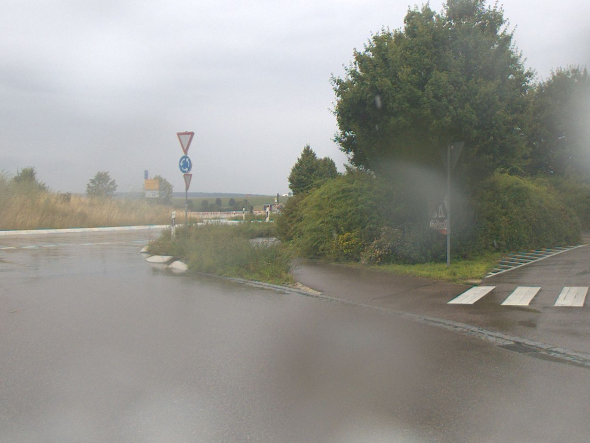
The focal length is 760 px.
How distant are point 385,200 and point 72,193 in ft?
89.2

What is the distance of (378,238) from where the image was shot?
64.2 ft

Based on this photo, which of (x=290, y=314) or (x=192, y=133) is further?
(x=192, y=133)

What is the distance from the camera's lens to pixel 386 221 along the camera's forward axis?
69.1ft

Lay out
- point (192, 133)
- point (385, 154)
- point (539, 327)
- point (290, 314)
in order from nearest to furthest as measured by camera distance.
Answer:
point (539, 327), point (290, 314), point (385, 154), point (192, 133)

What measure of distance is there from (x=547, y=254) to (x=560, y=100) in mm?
18355

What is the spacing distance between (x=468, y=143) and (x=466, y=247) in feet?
8.89

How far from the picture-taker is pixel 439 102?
16617mm

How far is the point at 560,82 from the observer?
3657 cm

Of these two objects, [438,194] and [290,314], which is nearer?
[290,314]

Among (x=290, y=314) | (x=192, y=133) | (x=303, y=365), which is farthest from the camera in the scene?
(x=192, y=133)

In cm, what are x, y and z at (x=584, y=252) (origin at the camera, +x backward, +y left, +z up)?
(-1952, -747, -76)

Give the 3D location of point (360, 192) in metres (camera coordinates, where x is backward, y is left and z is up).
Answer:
(-22.26, -1.93, 0.80)

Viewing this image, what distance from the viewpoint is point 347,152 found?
25.5 meters

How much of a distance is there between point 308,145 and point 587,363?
69.7 meters

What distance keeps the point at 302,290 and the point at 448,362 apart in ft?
22.9

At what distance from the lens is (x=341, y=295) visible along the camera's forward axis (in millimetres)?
13162

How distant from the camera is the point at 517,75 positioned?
62.1 ft

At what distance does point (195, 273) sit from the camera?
61.2ft

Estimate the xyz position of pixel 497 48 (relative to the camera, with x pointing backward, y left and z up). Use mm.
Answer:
(-17597, -4716, 3836)

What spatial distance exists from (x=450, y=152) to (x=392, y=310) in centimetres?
672

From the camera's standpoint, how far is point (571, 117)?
35.6 meters

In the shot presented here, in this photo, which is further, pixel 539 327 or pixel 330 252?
pixel 330 252
